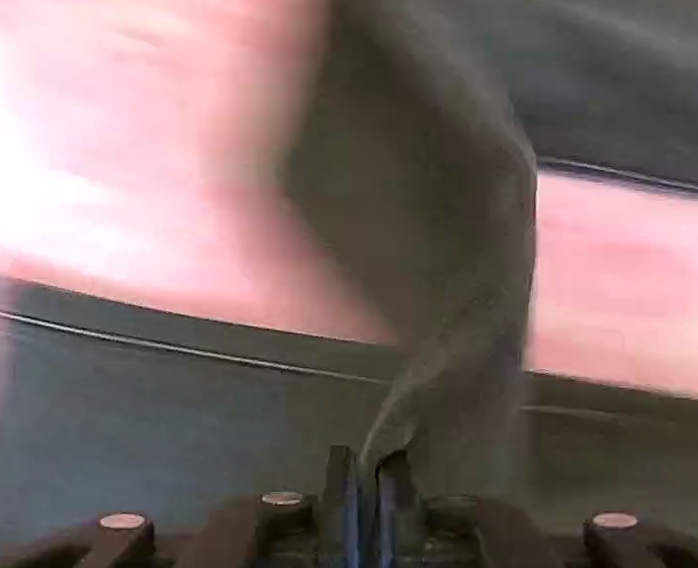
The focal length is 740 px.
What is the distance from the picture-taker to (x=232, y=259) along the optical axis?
322 millimetres

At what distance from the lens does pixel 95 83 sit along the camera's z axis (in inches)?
13.86

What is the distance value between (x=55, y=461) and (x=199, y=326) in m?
0.088

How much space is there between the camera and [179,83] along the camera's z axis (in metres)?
0.348

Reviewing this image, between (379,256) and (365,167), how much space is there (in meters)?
0.041

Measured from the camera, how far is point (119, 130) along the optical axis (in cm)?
34.4

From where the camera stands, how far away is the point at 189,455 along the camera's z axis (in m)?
0.291

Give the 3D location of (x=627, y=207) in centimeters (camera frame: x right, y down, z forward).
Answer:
(12.2, -3.4, 30.9)

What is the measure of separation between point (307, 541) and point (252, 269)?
223 millimetres

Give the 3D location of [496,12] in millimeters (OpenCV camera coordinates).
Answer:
(66, -123, 313)

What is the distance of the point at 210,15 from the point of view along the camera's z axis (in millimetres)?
356

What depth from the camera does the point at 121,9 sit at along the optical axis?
0.361 metres

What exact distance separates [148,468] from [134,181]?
133mm

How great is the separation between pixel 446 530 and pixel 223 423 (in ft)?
0.668

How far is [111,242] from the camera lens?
1.081 feet

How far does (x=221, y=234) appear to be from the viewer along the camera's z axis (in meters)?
0.326

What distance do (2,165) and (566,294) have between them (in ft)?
0.915

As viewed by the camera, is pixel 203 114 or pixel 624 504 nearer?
pixel 624 504

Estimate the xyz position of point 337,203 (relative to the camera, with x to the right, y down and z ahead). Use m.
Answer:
(-0.005, -0.035, 0.322)
